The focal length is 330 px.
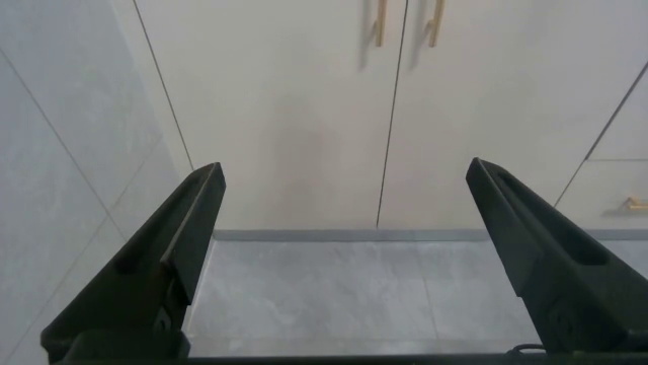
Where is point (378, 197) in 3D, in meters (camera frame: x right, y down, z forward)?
(0.118, 0.023, 0.702)

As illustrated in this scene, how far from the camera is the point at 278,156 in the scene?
2.068 feet

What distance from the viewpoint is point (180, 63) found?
512 millimetres

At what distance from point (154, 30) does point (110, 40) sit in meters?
0.060

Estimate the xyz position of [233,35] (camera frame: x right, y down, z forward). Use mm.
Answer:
(-132, -222, 484)

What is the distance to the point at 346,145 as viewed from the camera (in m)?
0.614

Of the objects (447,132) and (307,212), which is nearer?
(447,132)

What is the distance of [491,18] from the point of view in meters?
0.464

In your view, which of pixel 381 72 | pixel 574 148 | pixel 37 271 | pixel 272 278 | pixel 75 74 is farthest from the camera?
pixel 272 278

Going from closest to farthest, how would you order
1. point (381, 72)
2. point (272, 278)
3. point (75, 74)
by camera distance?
point (75, 74)
point (381, 72)
point (272, 278)

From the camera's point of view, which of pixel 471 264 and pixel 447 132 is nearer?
pixel 447 132

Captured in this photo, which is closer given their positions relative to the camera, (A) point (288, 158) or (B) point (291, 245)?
(A) point (288, 158)

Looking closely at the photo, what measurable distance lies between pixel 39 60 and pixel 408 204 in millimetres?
636

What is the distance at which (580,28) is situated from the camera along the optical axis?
1.545ft

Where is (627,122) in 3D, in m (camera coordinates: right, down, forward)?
(0.541, -0.113, 0.575)

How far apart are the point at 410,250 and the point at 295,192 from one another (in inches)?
14.29

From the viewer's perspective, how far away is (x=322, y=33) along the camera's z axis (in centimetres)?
48.1

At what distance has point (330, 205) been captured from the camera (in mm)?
718

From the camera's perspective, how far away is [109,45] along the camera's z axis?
458 mm

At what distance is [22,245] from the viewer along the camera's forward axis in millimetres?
329

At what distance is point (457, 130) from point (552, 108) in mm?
159

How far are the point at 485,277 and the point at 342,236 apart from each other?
36.2 centimetres

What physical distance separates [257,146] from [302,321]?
398 mm
